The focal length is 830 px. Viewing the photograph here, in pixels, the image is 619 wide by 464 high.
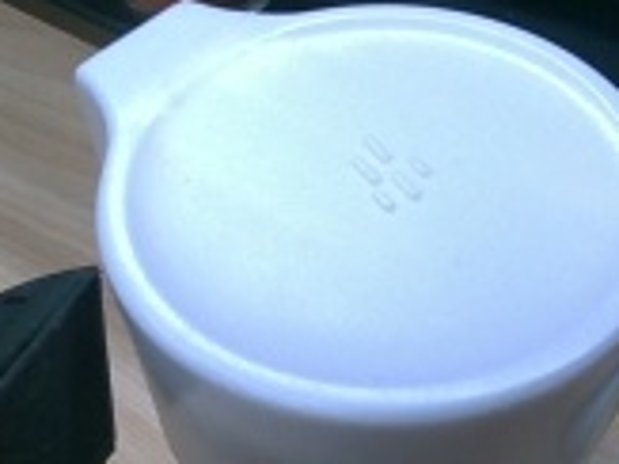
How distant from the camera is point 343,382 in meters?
0.07

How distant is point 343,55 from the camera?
99 millimetres

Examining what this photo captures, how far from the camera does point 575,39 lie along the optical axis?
0.29 m

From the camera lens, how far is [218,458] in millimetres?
84

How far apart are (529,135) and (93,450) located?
59 millimetres

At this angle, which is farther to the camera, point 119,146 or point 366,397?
point 119,146

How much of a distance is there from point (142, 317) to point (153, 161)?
1.9 centimetres

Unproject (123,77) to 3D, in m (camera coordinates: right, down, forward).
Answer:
(-0.021, -0.018, 0.098)

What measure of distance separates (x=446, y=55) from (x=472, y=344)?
0.04 metres

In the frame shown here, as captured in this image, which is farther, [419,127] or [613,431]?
[613,431]

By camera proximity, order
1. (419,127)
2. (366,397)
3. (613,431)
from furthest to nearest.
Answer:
(613,431), (419,127), (366,397)

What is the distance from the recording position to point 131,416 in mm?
215

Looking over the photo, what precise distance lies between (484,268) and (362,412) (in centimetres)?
1.8

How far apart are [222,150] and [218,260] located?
0.01 metres

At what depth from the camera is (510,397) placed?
2.73 inches

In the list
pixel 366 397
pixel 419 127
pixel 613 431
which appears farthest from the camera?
pixel 613 431

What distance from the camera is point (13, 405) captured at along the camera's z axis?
0.07 m

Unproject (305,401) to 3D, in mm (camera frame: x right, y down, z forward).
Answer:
(0, 14, 70)

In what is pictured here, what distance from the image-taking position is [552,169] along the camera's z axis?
84 millimetres

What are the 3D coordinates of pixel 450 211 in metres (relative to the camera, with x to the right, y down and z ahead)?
(0.014, -0.002, 0.082)

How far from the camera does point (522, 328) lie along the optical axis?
0.07 meters

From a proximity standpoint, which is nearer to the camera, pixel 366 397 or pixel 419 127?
pixel 366 397
